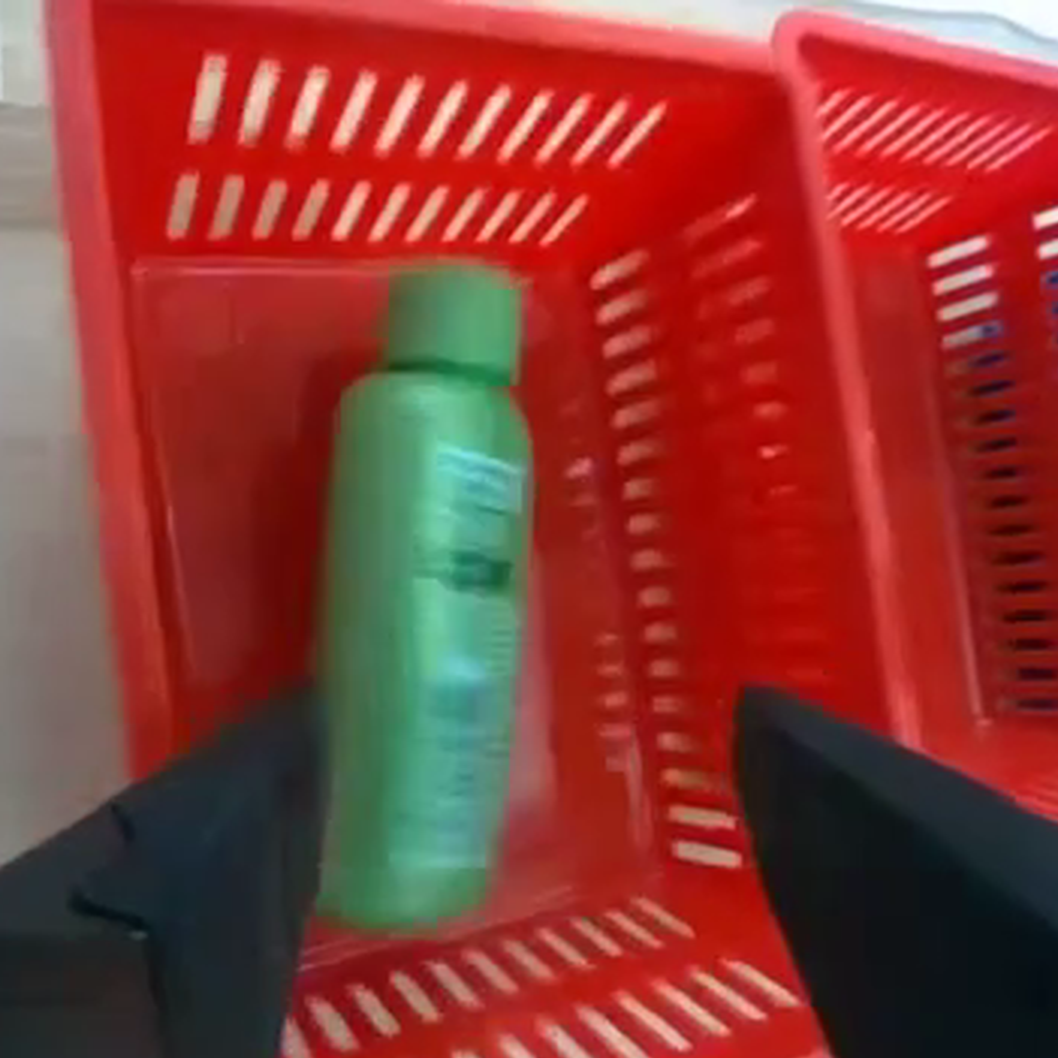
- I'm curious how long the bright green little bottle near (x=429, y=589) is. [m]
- roughly 0.099 m
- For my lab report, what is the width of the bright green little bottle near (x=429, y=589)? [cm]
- roughly 3.0 cm
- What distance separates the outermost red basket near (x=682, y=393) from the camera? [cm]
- roughly 17.9 cm
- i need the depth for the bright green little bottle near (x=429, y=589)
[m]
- roughly 0.142 m
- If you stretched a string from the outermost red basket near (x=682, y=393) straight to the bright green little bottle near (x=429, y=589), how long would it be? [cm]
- roughly 6.8 cm
